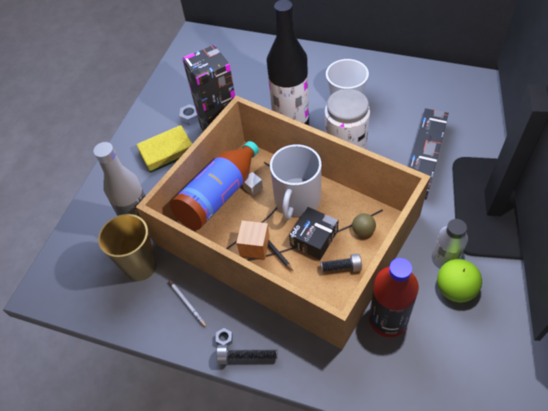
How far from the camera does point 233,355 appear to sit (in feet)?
2.918

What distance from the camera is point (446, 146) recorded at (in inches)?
44.26

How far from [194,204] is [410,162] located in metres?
0.418

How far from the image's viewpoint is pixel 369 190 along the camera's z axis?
104.8 cm

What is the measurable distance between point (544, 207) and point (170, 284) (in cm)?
61.5

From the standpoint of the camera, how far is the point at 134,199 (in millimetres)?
954

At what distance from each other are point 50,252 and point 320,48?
2.464 ft

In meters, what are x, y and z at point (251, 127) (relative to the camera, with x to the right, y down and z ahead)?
(-0.046, -0.156, 1.112)

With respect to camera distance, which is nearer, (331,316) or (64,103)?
(331,316)

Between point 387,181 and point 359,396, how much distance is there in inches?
14.57

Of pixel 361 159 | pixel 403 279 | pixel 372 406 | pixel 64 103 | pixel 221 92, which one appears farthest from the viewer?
pixel 64 103

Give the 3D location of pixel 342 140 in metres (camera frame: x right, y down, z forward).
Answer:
(0.122, -0.116, 0.995)

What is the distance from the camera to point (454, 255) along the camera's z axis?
3.032 feet

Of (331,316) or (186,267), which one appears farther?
(186,267)

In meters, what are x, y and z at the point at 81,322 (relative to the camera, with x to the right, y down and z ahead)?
(-0.332, 0.203, 0.963)

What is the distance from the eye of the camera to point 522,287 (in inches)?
37.06

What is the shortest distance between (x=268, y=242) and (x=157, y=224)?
0.663 feet

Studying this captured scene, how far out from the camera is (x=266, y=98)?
4.055ft

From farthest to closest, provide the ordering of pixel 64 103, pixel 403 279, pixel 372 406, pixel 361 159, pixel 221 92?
pixel 64 103, pixel 221 92, pixel 361 159, pixel 372 406, pixel 403 279

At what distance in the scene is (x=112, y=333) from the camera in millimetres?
948

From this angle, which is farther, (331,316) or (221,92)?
(221,92)

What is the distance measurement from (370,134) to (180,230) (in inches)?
18.45

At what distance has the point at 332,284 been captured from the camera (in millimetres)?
966
